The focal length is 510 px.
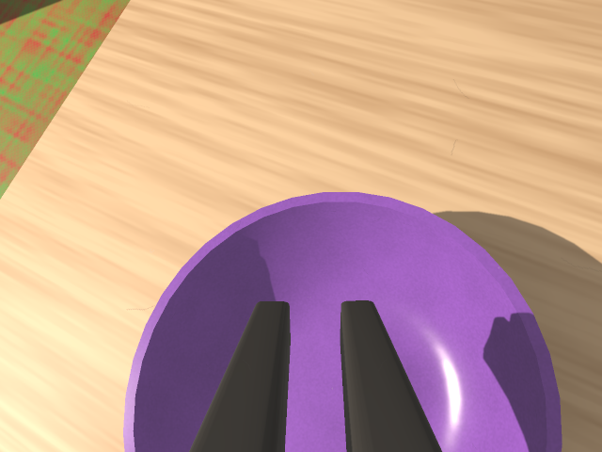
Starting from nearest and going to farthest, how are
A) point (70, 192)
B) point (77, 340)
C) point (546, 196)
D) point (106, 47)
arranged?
point (546, 196) < point (77, 340) < point (70, 192) < point (106, 47)

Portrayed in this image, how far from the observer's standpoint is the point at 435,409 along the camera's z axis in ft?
0.453

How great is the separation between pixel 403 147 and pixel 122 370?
122 mm

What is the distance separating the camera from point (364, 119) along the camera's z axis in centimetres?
18.0

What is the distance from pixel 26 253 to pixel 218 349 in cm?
9.8

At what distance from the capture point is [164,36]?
221 mm

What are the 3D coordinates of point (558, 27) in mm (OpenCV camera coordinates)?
(88, -68, 170)

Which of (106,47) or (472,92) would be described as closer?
(472,92)

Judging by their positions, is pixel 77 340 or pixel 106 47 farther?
pixel 106 47

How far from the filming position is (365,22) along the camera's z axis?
19.4 cm

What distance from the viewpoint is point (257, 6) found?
212 mm

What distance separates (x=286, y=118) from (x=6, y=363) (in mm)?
135

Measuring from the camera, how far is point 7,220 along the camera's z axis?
8.32 inches

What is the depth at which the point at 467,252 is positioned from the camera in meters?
0.126

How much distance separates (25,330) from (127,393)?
75 millimetres

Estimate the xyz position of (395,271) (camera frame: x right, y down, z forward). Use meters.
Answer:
(0.028, 0.013, 0.147)

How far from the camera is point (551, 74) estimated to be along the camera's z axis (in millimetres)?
165
